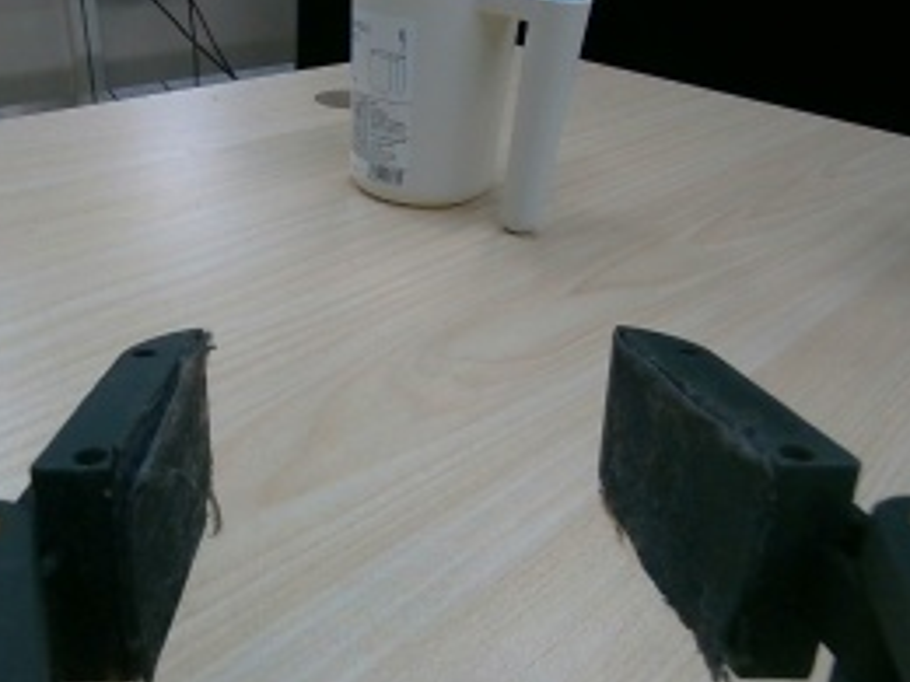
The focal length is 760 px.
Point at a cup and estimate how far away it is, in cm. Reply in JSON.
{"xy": [439, 12], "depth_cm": 30.7}
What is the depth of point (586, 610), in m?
0.170
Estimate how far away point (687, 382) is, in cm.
8.1
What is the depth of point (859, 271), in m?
0.325
